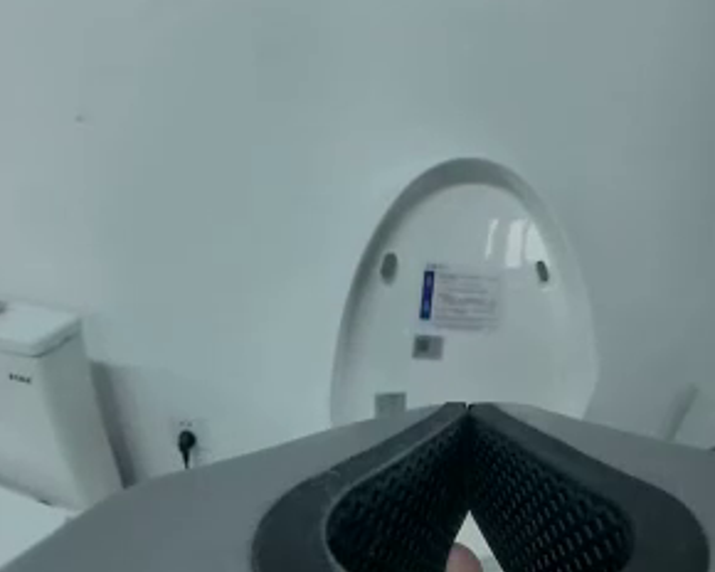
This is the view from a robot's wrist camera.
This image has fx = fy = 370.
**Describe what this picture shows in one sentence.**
A gripper with dark textured fingers is in front of a raised white toilet lid with stickers on it, with a pale wall behind, a white bin-like object at the left and a black plug in a wall socket.

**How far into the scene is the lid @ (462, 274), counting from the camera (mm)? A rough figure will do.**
About 590 mm from the camera.

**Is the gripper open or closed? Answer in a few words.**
Closed, with its tips touching.

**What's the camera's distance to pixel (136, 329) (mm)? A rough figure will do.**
718 mm.

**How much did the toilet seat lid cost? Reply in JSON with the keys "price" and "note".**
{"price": null, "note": "The photo doesn't show what the lid cost, so I can't tell."}

